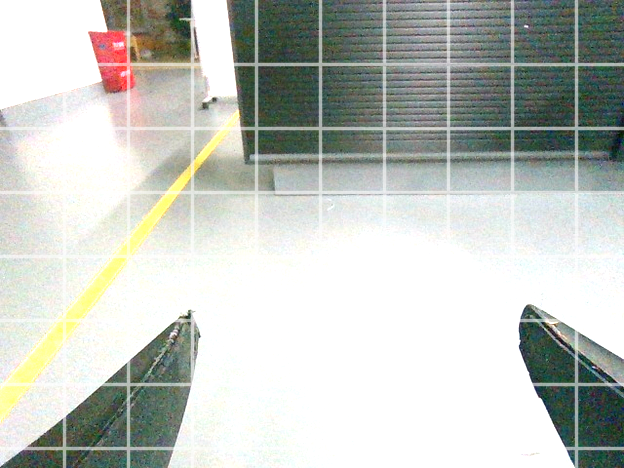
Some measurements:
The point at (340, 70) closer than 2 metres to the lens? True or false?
true
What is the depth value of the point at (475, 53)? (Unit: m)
1.26 metres
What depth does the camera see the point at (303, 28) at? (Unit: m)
1.25 metres
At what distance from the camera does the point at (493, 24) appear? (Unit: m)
1.22 metres
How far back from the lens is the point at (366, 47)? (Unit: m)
1.27 metres
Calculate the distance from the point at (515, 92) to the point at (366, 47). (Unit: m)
0.52 metres
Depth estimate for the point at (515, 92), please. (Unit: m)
1.31 metres
